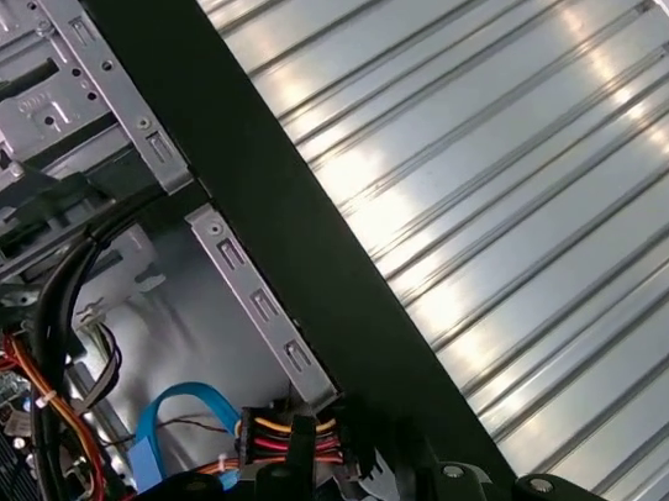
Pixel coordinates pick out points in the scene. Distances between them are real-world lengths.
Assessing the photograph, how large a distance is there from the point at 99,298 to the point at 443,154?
259 millimetres

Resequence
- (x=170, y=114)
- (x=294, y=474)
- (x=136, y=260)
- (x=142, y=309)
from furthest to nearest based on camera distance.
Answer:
(x=142, y=309) → (x=136, y=260) → (x=170, y=114) → (x=294, y=474)

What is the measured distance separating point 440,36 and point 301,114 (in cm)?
12.8

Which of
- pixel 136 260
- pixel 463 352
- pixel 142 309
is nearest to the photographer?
pixel 136 260

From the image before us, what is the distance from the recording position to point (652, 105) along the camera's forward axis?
1.312 feet

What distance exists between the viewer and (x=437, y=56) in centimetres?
38.0

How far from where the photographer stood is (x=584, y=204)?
384 millimetres

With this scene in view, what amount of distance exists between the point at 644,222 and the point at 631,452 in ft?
0.587

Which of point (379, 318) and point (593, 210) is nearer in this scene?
point (379, 318)

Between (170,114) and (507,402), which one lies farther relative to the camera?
(507,402)

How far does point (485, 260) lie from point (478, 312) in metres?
0.040

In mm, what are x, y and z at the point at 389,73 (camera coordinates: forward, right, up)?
(374, 42, 137)

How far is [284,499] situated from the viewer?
99 mm

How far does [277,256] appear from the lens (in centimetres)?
17.5

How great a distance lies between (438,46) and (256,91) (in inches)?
9.92

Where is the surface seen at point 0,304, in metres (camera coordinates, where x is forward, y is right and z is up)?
(0.264, -0.183, -0.029)

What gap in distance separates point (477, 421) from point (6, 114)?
20.8cm

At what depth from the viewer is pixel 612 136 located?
39.3 cm

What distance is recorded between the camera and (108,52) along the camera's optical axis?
0.178 meters

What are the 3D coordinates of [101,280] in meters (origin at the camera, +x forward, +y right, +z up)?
(0.275, -0.132, -0.017)

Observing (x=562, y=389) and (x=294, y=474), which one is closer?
(x=294, y=474)

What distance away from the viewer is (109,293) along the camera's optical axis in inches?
10.83

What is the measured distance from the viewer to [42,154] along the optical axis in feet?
0.583
